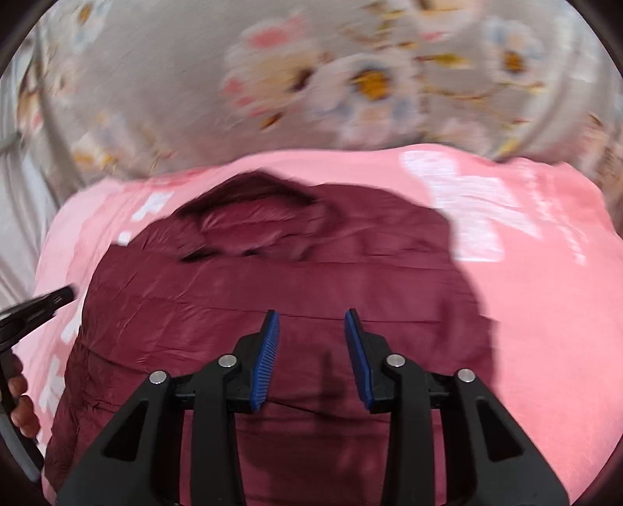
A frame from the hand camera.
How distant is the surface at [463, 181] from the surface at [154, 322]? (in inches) 20.1 in
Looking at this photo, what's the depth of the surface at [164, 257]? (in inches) 12.0 in
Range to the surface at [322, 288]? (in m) 0.231 m
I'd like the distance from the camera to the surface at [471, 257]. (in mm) 240 mm
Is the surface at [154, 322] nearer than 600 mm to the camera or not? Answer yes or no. yes
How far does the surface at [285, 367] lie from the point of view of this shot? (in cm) 18.0 cm
